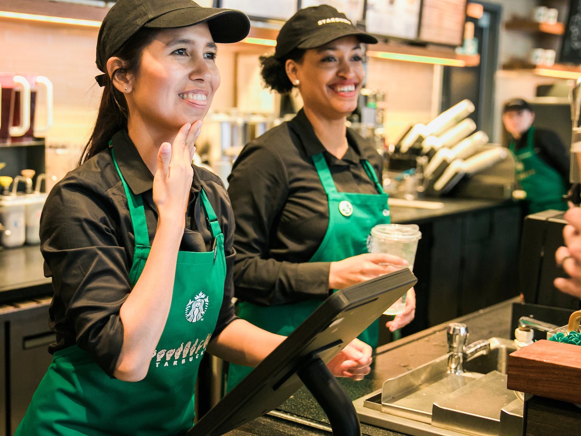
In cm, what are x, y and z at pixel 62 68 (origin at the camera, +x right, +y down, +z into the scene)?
(-113, -74, 388)

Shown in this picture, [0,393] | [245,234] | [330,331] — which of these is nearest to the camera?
[330,331]

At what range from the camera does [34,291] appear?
269 cm

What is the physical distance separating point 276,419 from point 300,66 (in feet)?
3.79

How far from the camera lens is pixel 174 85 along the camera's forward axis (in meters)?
1.51

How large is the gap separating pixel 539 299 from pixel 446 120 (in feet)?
11.1

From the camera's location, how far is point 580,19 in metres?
8.31

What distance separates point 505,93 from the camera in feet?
27.2

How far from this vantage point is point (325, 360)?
1.22 meters

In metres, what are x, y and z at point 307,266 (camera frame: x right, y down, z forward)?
(0.05, 0.13, 2.14)

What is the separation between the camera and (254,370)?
106cm

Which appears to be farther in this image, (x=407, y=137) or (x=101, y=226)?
(x=407, y=137)

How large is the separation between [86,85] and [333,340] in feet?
10.4

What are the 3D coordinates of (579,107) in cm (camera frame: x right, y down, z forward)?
(86, -33, 244)

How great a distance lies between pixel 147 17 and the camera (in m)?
1.45

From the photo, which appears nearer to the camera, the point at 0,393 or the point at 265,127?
the point at 0,393

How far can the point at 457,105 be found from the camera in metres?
6.15

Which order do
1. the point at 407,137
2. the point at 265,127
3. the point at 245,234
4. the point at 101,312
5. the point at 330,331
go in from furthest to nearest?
the point at 407,137, the point at 265,127, the point at 245,234, the point at 101,312, the point at 330,331

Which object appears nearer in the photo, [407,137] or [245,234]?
[245,234]

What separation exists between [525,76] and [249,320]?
704 cm

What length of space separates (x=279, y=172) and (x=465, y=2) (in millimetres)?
4667

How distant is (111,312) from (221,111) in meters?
3.57

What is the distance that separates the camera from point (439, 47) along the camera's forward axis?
626 cm
